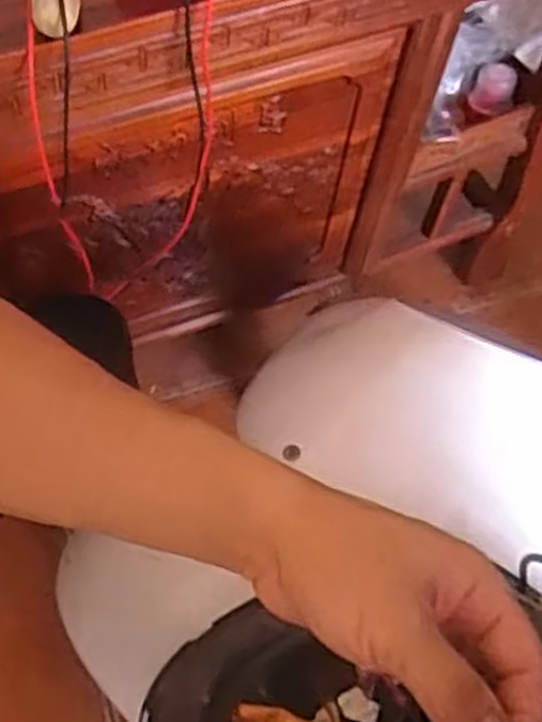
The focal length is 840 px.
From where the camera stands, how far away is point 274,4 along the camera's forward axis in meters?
0.64

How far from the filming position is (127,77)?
646 millimetres

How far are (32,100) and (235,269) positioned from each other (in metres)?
0.49

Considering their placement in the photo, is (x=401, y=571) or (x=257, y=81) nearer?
(x=401, y=571)

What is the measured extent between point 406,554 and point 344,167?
709mm

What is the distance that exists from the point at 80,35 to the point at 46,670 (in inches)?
31.06

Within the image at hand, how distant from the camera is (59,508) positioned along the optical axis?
1.183ft

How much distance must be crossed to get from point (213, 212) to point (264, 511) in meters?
0.64

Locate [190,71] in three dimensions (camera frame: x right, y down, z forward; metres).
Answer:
(-0.066, -0.236, 0.662)

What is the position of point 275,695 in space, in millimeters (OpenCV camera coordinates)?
(-1, 195, 522)

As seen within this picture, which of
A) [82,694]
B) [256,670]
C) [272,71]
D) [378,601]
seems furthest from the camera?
[82,694]

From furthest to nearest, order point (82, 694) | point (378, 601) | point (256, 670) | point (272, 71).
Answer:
point (82, 694) > point (272, 71) > point (256, 670) > point (378, 601)

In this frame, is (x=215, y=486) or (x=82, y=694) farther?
(x=82, y=694)

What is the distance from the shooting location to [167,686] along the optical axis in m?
0.59

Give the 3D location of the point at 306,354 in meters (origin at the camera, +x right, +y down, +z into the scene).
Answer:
(0.026, -0.007, 0.721)

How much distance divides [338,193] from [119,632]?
0.57m

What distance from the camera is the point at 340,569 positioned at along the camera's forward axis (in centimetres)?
33.9

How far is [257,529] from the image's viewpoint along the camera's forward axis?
34.6 centimetres

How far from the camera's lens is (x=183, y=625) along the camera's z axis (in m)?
0.68

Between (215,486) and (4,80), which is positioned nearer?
(215,486)

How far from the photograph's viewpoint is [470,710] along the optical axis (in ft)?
1.07

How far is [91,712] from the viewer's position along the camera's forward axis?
1.04 meters

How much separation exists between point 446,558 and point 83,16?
454 millimetres
